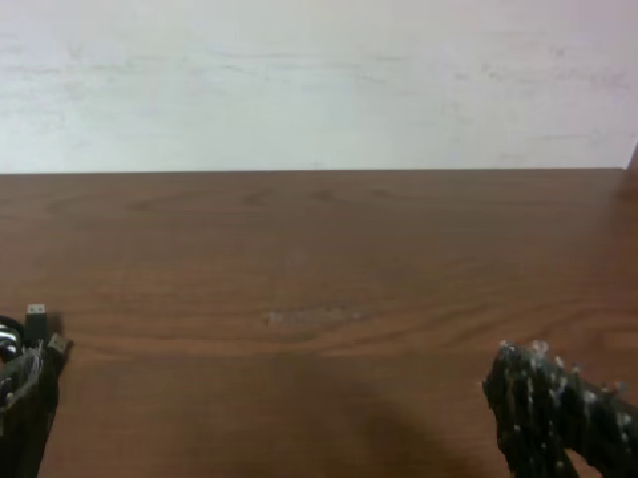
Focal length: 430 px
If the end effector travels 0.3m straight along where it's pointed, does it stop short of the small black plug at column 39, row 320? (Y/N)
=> N
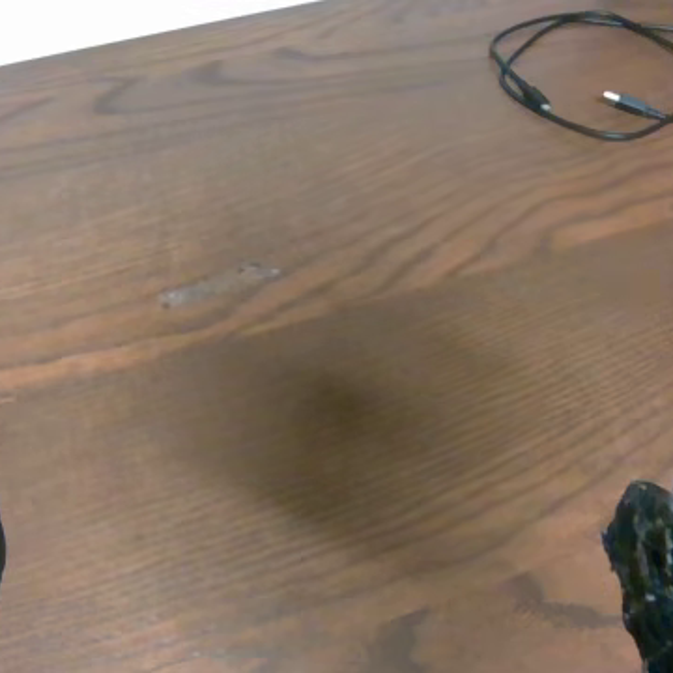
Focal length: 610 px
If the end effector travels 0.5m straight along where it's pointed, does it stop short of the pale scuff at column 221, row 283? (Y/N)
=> N
